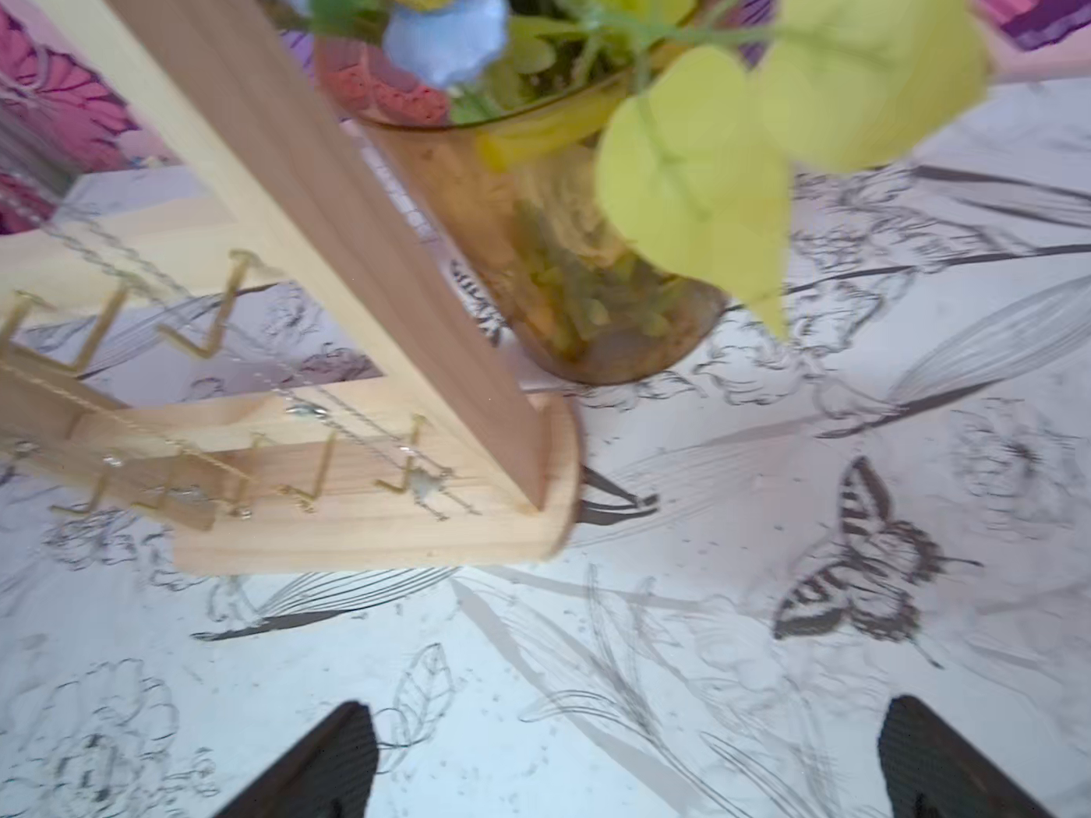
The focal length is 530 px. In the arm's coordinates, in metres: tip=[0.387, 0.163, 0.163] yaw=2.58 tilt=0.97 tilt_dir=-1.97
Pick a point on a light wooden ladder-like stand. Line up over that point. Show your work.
Light wooden ladder-like stand: pixel (178, 37)
Where the gripper would land: (707, 734)
Offset right in the picture ≈ -0.068 m
Offset up in the picture ≈ 0.103 m
Picture right, in the arm's axes = (cos(yaw), sin(yaw)) = (cos(2.58), sin(2.58)) = (-0.846, 0.533)
Picture up, in the arm's axes = (-sin(yaw), cos(yaw)) = (-0.533, -0.846)
Move = offset right × picture right + offset up × picture up = -0.068 × (-0.846, 0.533) + 0.103 × (-0.533, -0.846) = (0.003, -0.123) m
Target = tip + move = (0.387, 0.163) + (0.003, -0.123) = (0.390, 0.040) m
Length of the move = √(0.003² + (-0.123)²) = 0.123 m
Lined up before the move (within 0.02 m)? 0.123 ≥ 0.02, so no
